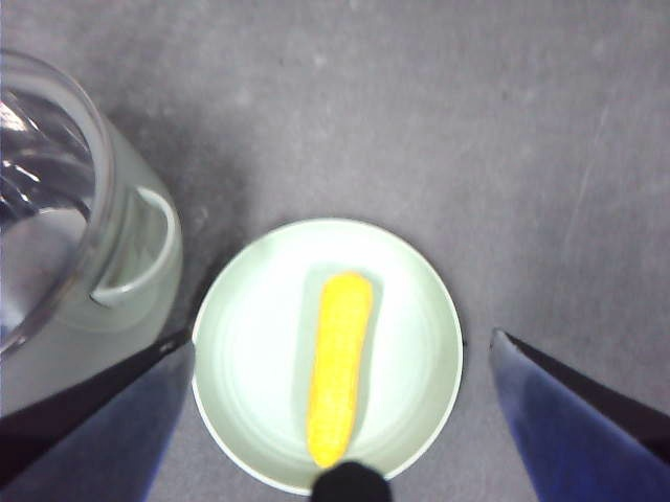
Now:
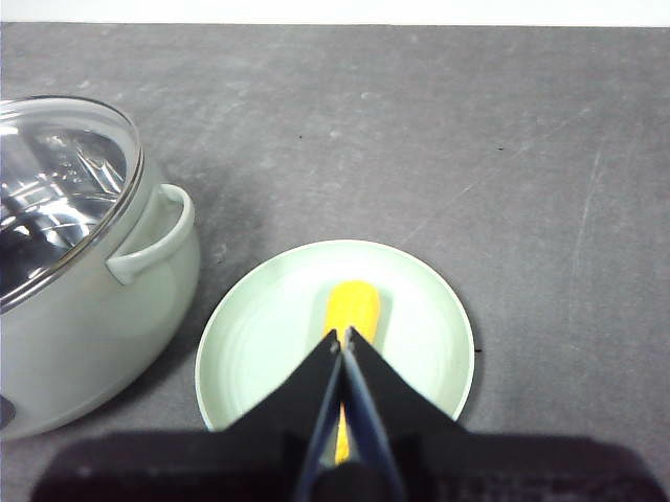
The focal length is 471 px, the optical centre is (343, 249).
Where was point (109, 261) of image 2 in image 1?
[95, 295]
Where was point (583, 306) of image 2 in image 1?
[567, 298]
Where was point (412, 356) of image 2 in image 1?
[402, 347]
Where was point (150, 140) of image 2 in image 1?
[101, 56]
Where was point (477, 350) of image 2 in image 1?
[464, 345]
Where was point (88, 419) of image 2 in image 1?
hidden
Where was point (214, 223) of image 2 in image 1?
[190, 179]
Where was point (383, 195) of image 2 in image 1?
[375, 152]
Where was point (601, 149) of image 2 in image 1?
[610, 104]
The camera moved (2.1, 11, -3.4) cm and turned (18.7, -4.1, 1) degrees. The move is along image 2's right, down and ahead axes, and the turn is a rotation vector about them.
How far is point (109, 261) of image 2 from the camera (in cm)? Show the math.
Match in image 1: (95, 295)
Lens distortion: small
Corrected for the turn = (95, 295) rotated by (-18.7, 4.1, -1) degrees = (119, 461)
Parallax in y = 461 - 261 = 200 px
Pixels from centre = 461 - 249 = 212 px
Depth = (focal length × move down - pixels from centre × move ahead) / parallax = (471 × 11 - 212 × (-3.4)) / 200 = (5181 - (-720.8)) / 200 = 5901.8 / 200 = 29.5 cm
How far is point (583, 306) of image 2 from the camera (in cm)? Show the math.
Match in image 1: (567, 298)
Lens distortion: small
Corrected for the turn = (567, 298) rotated by (-18.7, 4.1, -1) degrees = (637, 466)
Parallax in y = 466 - 306 = 160 px
Pixels from centre = 466 - 249 = 217 px
Depth = (focal length × move down - pixels from centre × move ahead) / parallax = (471 × 11 - 217 × (-3.4)) / 160 = (5181 - (-737.8)) / 160 = 5918.8 / 160 = 37.0 cm
